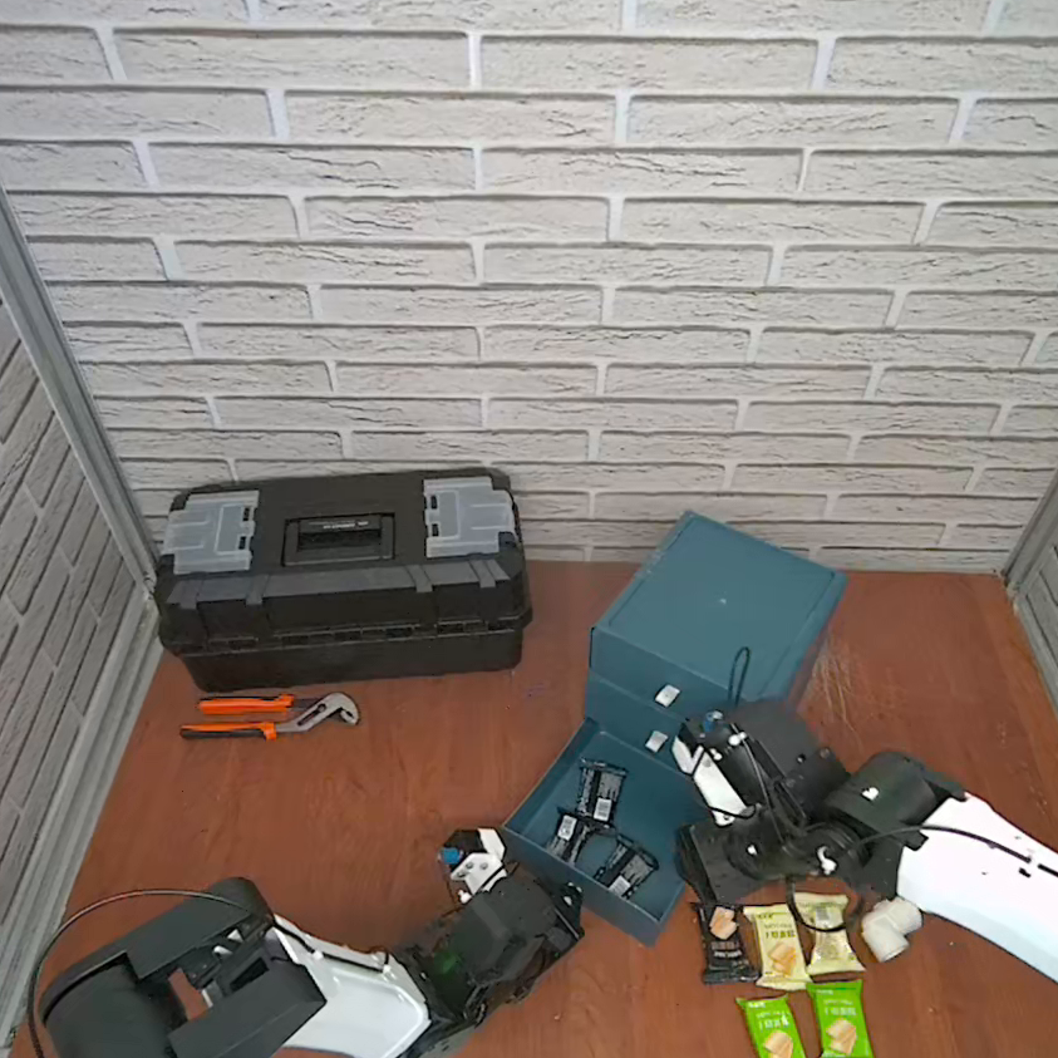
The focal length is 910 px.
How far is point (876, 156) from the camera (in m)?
0.858
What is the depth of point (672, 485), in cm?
116.3
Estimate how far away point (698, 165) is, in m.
0.866
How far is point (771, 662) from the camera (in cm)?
84.9
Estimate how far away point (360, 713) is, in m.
1.074
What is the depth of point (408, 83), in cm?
80.9
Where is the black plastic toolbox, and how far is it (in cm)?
(321, 579), 98.7 cm
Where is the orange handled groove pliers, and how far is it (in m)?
(285, 712), 1.075 m
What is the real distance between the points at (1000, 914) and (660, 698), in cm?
39.8
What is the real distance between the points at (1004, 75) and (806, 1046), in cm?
89.1
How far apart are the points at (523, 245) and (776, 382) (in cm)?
33.0
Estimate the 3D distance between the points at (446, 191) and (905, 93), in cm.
42.9
